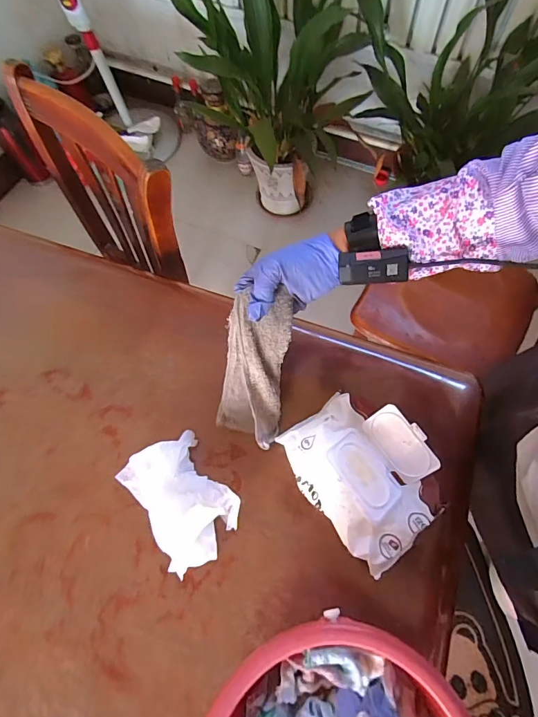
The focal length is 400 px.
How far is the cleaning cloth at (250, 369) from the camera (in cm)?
47.9
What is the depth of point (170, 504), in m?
0.447
